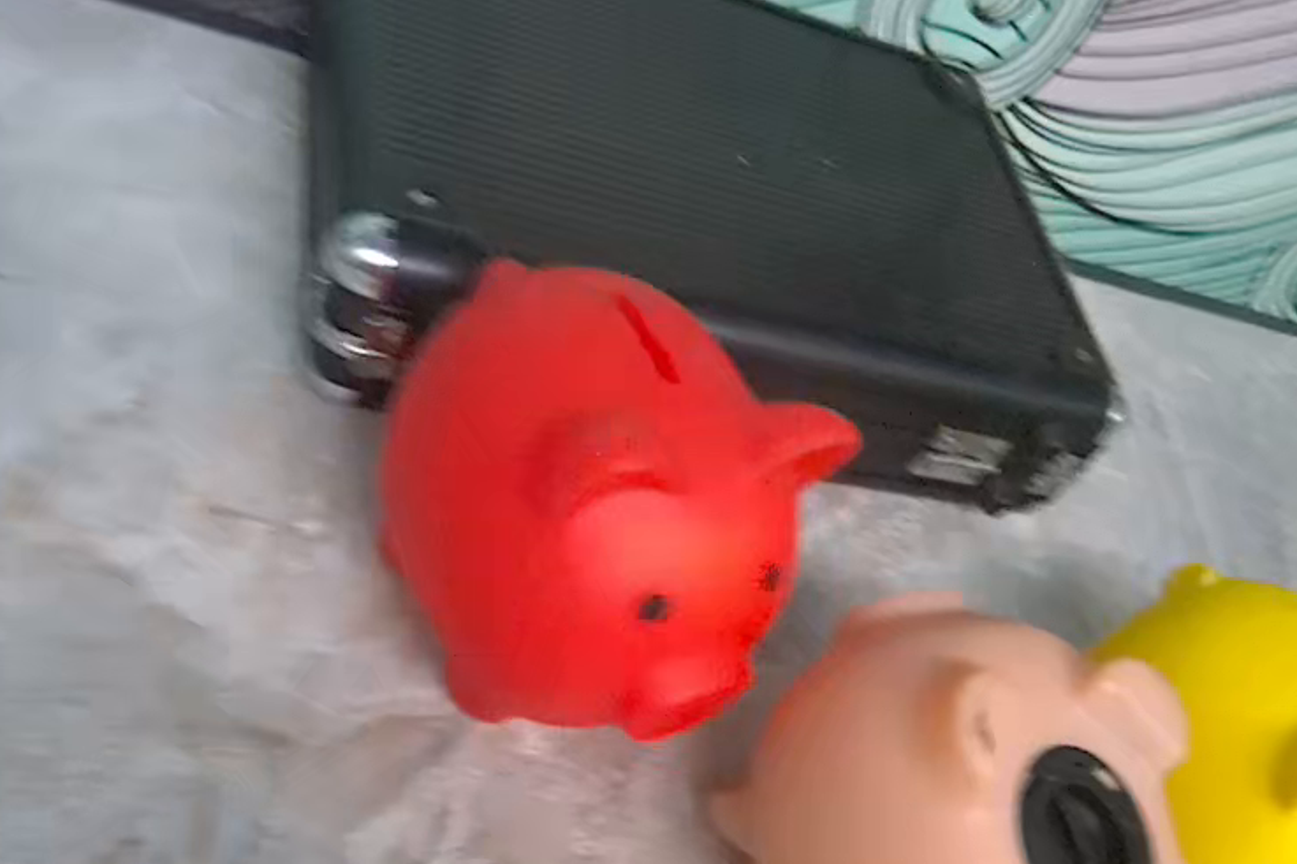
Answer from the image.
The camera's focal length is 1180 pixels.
[request] the red piggy bank how wide
Give it in m. Leave out the unit.
[reply] 0.110
[request] I'd like the distance from the camera to the red piggy bank. Give it in m. Leave out the unit.
[reply] 0.271
